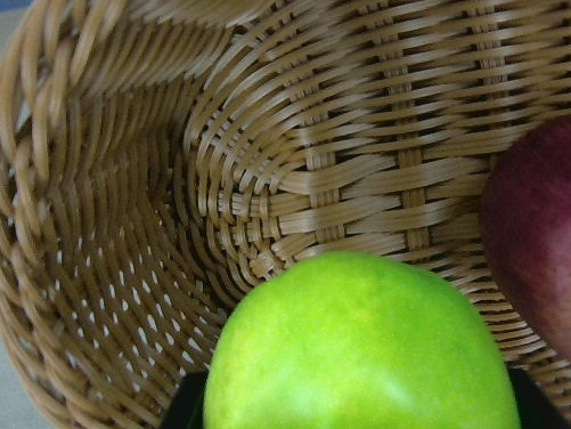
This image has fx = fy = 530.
camera view, up or down, to get the fingers pointed at the apple at (353, 363)
Answer in JSON.
Answer: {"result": "up"}
